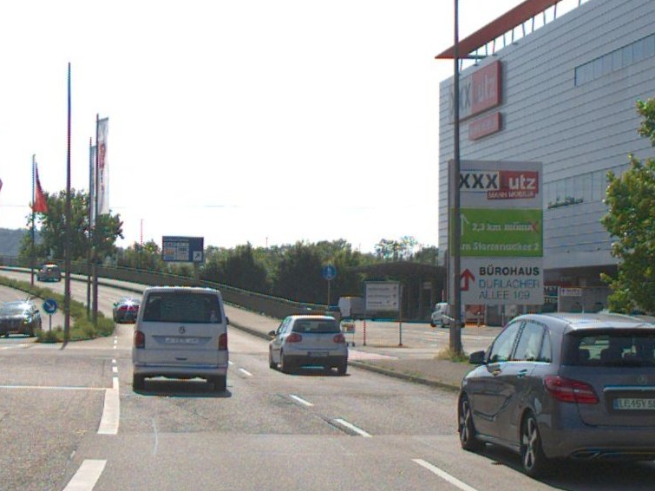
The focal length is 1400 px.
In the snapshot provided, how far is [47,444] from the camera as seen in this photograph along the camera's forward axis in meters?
15.3

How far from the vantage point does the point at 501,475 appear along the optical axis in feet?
42.9

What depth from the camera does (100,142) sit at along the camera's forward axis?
78020 millimetres

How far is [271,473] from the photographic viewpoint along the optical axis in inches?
507

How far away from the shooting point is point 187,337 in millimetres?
26216

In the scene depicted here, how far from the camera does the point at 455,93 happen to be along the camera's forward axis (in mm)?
41689

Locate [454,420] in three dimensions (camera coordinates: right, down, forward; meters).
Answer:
(1.79, 2.36, 19.87)

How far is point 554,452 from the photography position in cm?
1280

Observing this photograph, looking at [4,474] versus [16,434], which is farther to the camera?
[16,434]

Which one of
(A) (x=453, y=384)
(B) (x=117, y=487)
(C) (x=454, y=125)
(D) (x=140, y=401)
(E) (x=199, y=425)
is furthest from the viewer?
(C) (x=454, y=125)

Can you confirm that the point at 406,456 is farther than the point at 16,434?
No

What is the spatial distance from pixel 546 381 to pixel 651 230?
23.9 m

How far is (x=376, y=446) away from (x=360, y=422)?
11.7ft

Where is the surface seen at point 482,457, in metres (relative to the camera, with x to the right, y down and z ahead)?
(1.62, 2.11, 14.61)

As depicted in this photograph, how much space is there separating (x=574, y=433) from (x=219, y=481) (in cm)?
320

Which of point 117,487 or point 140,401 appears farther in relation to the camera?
point 140,401

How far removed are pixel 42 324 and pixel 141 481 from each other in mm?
47167

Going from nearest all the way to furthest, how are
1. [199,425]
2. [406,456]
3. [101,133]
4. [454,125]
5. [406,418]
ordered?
1. [406,456]
2. [199,425]
3. [406,418]
4. [454,125]
5. [101,133]

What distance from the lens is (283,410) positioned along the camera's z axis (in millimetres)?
21013

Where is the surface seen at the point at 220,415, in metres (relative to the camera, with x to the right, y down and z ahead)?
(-1.53, 2.30, 19.87)

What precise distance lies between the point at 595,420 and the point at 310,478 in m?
2.58

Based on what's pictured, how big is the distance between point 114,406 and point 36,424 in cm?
342

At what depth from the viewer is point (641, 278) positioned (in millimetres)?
35276
